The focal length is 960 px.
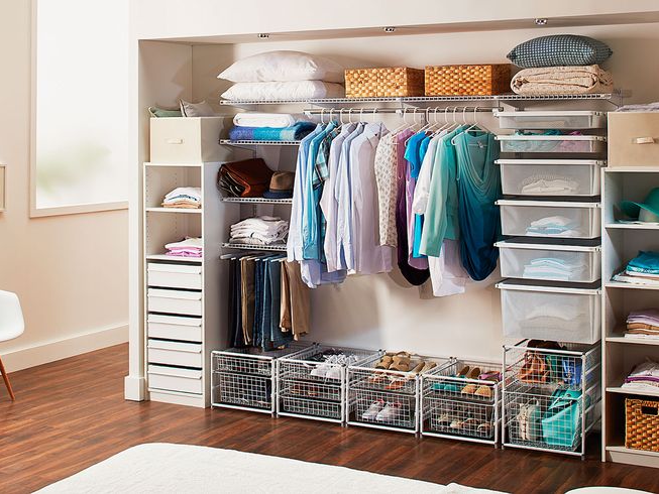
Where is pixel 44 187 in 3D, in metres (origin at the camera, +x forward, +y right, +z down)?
(6.45, -1.90, -0.40)

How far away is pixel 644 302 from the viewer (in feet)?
15.1

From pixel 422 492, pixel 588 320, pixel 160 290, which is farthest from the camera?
pixel 160 290

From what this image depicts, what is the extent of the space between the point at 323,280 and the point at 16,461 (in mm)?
1746

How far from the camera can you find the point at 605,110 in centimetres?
468

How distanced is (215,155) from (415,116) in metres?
1.11

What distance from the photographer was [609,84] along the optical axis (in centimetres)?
439

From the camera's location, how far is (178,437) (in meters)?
4.70

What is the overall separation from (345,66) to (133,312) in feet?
5.93

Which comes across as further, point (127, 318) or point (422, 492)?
point (127, 318)

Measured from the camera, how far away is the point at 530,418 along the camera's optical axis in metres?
4.48

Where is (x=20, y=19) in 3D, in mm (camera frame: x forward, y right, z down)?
(5969, -1908, -1406)

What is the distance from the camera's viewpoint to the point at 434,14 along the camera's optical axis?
4.51m

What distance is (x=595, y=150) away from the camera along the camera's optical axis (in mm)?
4338

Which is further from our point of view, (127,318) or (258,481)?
(127,318)

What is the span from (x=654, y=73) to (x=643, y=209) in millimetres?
679

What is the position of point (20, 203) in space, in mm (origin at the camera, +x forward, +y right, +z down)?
(6067, -1939, -276)

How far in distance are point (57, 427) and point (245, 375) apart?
1.00 metres

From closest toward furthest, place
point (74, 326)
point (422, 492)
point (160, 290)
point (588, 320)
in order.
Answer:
1. point (422, 492)
2. point (588, 320)
3. point (160, 290)
4. point (74, 326)

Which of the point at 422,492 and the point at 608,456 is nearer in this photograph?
the point at 422,492

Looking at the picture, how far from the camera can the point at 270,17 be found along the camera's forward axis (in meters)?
4.89

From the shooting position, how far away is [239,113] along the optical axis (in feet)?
17.3

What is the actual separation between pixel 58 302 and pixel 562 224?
3.55 metres
